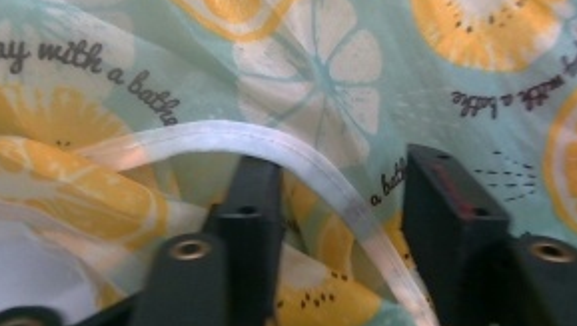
Input: Which is at a greater distance from the camera, pixel 452,273 or pixel 124,119?
Output: pixel 124,119
Input: What depth does the camera see pixel 102,5 at? Round it.
Output: 11 cm
Input: What's the range from the camera to pixel 76,27? Round it.
Output: 11 cm
Input: What's the distance from my viewpoint to pixel 134,27? Round it.
Output: 12 cm
Input: What is the distance between pixel 452,273 and pixel 134,27, measured point to point? Round it.
Output: 10 cm
Input: How far away from the viewer does pixel 324,251 sit? Round it.
Output: 12 cm
Input: What's the straight distance from pixel 124,119 over to pixel 102,5? Round it.
Output: 3 cm
Input: Where along the depth axis is pixel 216,27, counting from the camera? Round it.
Output: 13 cm
